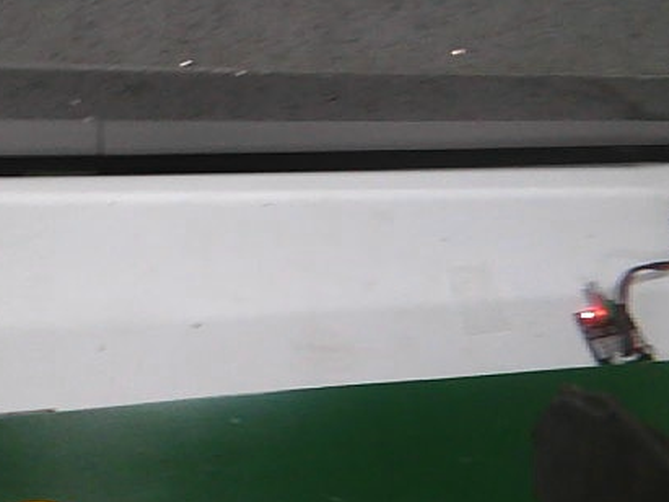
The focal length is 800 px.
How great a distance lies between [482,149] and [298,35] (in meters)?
0.172

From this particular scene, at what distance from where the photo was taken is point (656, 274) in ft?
1.736

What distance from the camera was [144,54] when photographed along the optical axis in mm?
419

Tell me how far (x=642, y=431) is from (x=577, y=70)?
42.4 cm

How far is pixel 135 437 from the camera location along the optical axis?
33.5cm

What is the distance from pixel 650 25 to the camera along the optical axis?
1.685ft

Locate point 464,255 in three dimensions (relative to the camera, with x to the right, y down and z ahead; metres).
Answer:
(0.081, 0.003, 0.508)

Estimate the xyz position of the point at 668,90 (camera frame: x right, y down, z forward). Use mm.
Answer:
(199, -96, 503)

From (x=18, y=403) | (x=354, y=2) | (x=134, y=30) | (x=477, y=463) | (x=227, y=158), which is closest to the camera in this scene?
(x=477, y=463)

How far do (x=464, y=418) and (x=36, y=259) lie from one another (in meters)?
0.250

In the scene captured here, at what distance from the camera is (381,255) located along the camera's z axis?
0.496 metres

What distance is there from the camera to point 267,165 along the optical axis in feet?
1.694

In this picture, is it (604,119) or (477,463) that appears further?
(604,119)

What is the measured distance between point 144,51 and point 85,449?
21.0cm

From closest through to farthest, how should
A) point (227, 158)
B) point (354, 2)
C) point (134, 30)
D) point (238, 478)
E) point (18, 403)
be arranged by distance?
1. point (238, 478)
2. point (18, 403)
3. point (134, 30)
4. point (354, 2)
5. point (227, 158)

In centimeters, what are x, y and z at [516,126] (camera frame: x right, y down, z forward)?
(11.6, -8.0, 52.8)

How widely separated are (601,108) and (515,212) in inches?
3.20

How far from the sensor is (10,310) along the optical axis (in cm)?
42.2

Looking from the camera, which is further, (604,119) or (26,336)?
(604,119)

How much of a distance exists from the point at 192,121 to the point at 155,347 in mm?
130

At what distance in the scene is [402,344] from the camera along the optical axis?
462 millimetres

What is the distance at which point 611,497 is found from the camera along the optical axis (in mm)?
90

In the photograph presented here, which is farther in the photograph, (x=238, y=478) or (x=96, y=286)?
(x=96, y=286)
